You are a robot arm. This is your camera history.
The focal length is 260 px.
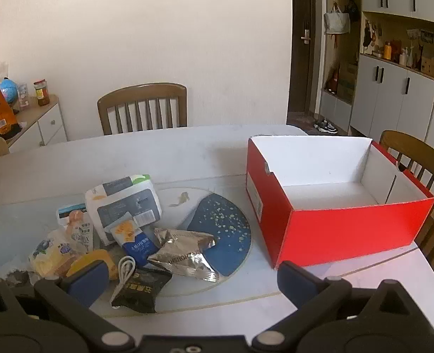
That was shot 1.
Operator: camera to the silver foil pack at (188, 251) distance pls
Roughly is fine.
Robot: 0.32 m
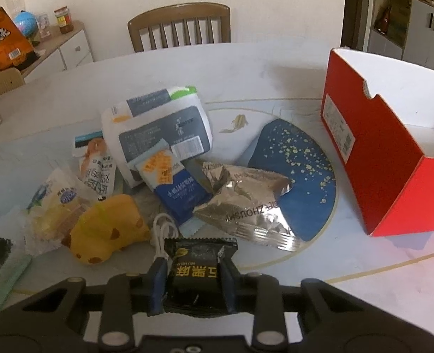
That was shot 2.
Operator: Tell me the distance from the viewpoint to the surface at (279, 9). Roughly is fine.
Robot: 1.06 m
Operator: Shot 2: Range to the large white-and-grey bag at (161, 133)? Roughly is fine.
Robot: 0.28 m
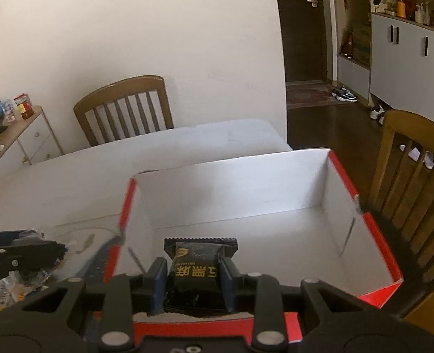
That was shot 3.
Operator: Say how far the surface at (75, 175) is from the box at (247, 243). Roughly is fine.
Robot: 0.47 m
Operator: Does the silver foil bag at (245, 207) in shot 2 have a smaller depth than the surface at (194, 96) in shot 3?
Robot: yes
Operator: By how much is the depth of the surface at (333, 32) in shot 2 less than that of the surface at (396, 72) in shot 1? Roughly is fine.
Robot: 0.62 m
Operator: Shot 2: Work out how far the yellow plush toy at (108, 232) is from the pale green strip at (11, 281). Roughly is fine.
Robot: 0.14 m
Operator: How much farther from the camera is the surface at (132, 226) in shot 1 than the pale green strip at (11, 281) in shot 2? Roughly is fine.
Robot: 0.17 m
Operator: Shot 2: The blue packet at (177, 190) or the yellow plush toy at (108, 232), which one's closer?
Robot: the yellow plush toy
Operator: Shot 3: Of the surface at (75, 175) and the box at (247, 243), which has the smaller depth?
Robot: the box at (247, 243)
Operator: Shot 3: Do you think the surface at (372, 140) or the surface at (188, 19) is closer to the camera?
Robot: the surface at (188, 19)
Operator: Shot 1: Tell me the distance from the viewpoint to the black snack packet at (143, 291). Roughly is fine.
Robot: 0.27 m
